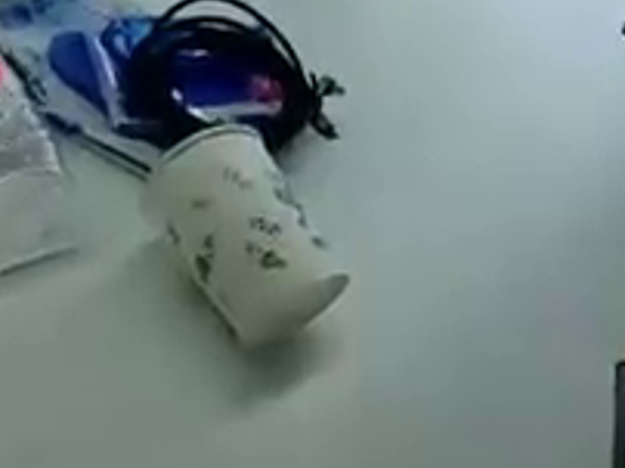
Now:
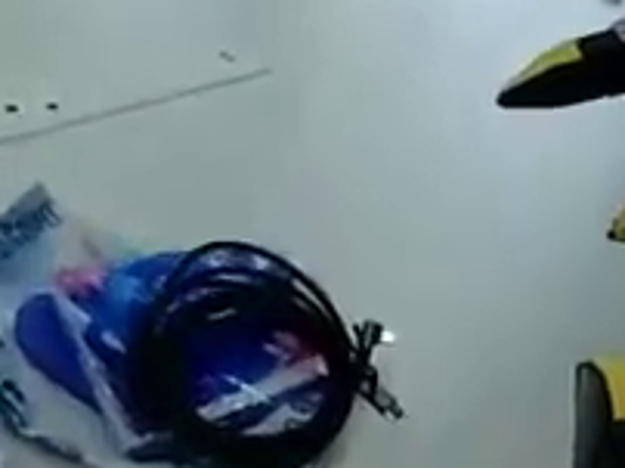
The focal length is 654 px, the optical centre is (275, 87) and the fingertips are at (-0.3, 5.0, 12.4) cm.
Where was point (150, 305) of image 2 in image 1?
[151, 35]
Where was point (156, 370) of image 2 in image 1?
[150, 76]
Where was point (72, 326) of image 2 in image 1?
[95, 55]
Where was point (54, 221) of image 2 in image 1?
out of view
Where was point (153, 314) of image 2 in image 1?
[152, 40]
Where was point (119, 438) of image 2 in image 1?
[112, 119]
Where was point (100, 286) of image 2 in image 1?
[121, 26]
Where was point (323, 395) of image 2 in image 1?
[278, 119]
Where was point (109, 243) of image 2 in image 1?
[135, 9]
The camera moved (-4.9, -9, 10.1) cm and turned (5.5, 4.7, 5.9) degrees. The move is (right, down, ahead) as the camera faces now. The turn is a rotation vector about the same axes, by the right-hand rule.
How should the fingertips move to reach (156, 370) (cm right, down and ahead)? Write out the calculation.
Match in image 1: (150, 76)
Lens distortion: too large to triangulate
Depth ≈ 26.4 cm
Right of the camera ≈ -5.2 cm
Down from the camera ≈ 12.3 cm
From the fingertips = (right, down, depth) - fingertips = (-5.2, 12.3, 26.4) - (-0.3, 5.0, 12.4) = (-4.9, 7.3, 14.0) cm
Would the fingertips close on that exact spot? no
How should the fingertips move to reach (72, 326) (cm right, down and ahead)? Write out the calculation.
Match in image 1: (95, 55)
Lens distortion: too large to triangulate
Depth ≈ 27.0 cm
Right of the camera ≈ -9.1 cm
Down from the camera ≈ 10.7 cm
From the fingertips = (right, down, depth) - fingertips = (-9.1, 10.7, 27.0) - (-0.3, 5.0, 12.4) = (-8.8, 5.7, 14.6) cm
Would the fingertips close on that exact spot? no
